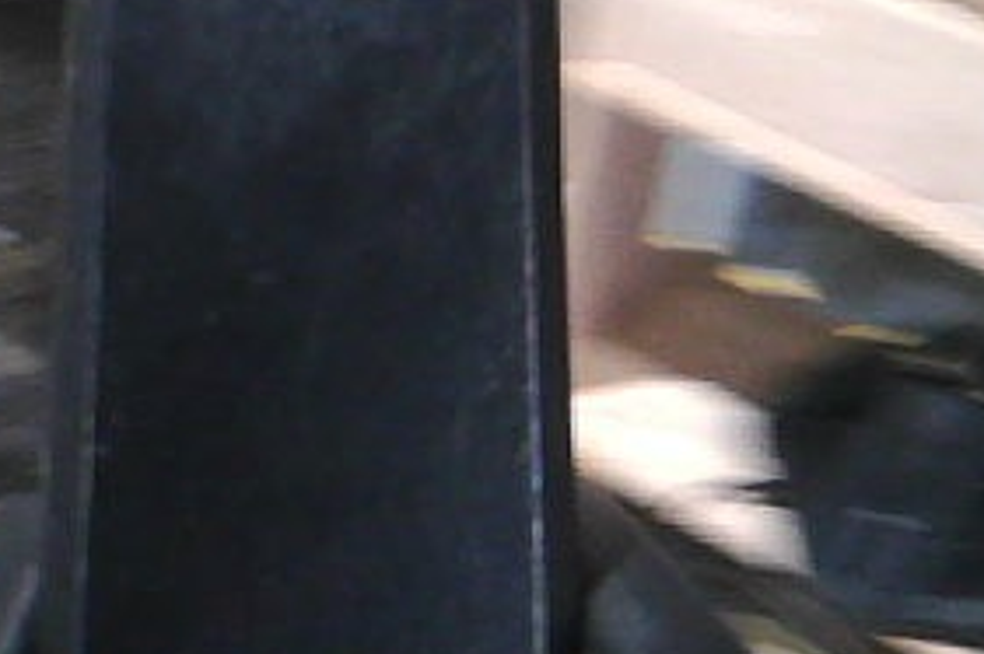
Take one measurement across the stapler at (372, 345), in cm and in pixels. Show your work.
Actual size ≈ 3.1 cm
Opposite edges: (56, 357), (560, 338)
Size in the image = √((560 − 56)² + (357 − 338)²) = 504 px
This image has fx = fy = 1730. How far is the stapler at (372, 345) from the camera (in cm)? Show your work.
Depth = focal length × actual size / size in the image = 1730 × 3.1 / 504 = 10.6 cm
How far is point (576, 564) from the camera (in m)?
0.107
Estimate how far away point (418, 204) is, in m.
0.110
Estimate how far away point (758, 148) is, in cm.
118.2
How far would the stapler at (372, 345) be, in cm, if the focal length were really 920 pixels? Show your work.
Depth = focal length × actual size / size in the image = 920 × 3.1 / 504 = 5.7 cm
